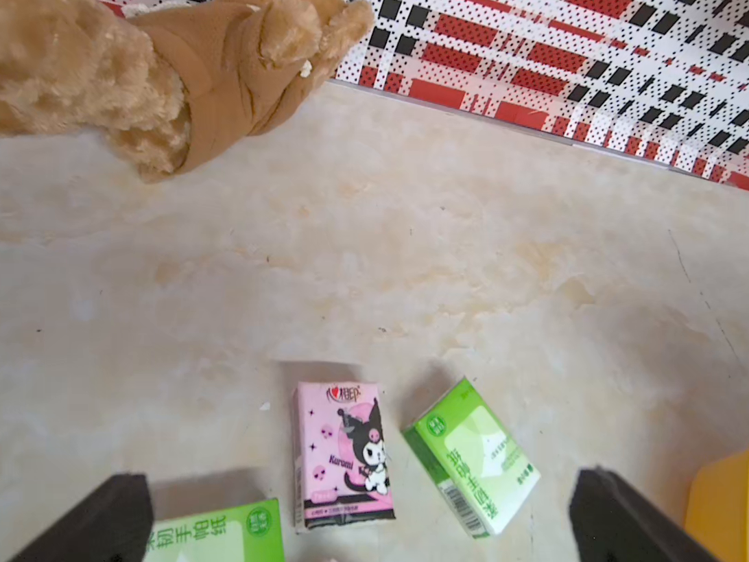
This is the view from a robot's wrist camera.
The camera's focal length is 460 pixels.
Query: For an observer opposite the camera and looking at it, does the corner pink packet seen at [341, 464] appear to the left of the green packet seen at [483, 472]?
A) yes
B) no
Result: B
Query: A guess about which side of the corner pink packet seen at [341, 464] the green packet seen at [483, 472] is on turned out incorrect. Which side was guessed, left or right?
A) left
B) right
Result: A
